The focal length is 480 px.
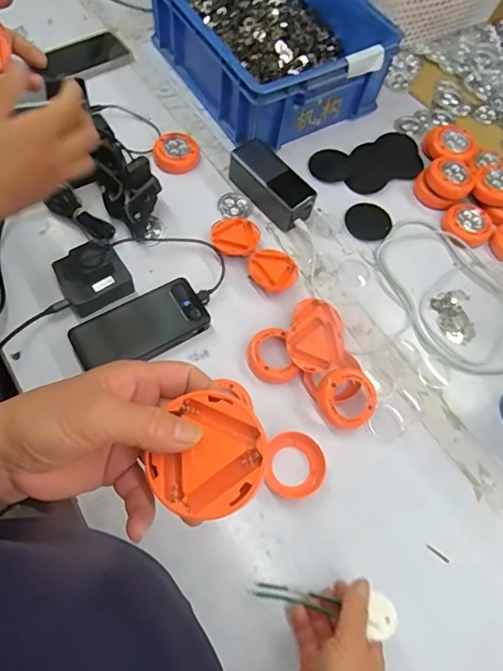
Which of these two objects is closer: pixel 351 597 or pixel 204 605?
pixel 351 597

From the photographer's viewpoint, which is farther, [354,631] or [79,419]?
[354,631]

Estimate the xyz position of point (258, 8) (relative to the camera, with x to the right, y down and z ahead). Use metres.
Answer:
(0.011, -0.537, 0.762)

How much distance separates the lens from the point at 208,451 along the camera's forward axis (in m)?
0.263

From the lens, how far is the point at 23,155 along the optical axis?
35.0cm

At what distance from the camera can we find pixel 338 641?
0.391 metres

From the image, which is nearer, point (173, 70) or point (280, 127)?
point (280, 127)

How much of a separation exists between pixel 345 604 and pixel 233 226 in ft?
1.478

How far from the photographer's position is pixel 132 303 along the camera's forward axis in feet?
1.891

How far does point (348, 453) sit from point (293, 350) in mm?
130

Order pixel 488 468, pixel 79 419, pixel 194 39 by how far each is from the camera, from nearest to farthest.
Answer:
pixel 79 419, pixel 488 468, pixel 194 39

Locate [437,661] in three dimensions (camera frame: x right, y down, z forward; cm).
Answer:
(17.5, 30.7, 47.3)

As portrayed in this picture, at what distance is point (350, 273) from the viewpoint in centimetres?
64.9

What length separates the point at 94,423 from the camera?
0.238 m

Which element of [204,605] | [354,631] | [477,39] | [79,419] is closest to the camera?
[79,419]

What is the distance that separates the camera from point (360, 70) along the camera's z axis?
669 mm

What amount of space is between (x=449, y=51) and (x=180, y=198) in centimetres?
59.3

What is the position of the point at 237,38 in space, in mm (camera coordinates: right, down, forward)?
(-22, -461, 722)

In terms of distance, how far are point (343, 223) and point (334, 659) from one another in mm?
515

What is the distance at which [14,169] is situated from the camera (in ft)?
1.148

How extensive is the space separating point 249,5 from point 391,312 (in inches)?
22.77

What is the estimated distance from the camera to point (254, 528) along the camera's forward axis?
50.4 centimetres

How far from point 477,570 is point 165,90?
0.787 metres
